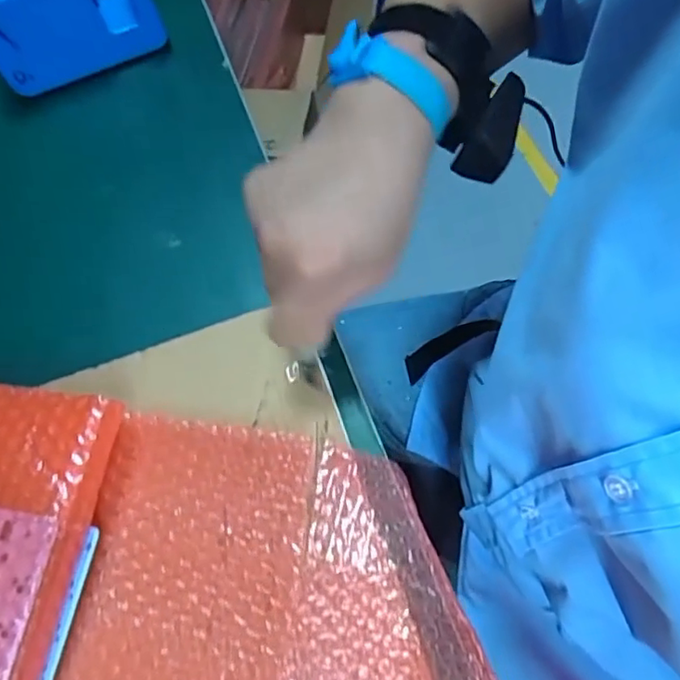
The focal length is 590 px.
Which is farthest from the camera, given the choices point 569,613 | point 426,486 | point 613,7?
point 426,486

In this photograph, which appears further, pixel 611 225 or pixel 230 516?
pixel 230 516

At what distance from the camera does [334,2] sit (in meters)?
1.287

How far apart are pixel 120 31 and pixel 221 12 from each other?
103.4 centimetres

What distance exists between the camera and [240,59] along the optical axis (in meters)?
1.390

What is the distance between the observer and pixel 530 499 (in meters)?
0.319

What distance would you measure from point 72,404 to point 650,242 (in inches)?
11.61

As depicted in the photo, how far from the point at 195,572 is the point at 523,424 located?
18.9cm

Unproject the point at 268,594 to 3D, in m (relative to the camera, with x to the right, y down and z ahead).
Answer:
(-0.036, 0.129, 0.312)

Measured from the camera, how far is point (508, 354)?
0.318 m

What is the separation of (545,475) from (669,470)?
89 mm

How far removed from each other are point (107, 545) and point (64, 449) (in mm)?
61

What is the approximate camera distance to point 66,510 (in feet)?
1.032

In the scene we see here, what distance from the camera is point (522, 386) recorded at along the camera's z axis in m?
0.293

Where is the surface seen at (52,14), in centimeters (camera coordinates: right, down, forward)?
(-21.2, -24.2, 43.7)

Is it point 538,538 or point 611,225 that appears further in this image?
point 538,538

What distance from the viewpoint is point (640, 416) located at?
0.726 feet

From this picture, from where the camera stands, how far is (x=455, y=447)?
57.8 cm

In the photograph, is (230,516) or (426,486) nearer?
(230,516)

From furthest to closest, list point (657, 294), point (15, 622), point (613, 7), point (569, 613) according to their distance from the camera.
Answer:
point (569, 613) > point (15, 622) > point (613, 7) > point (657, 294)

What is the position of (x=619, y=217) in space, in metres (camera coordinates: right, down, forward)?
(0.111, -0.048, 0.225)

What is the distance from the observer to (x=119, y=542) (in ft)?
1.110

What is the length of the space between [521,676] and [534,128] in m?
0.435
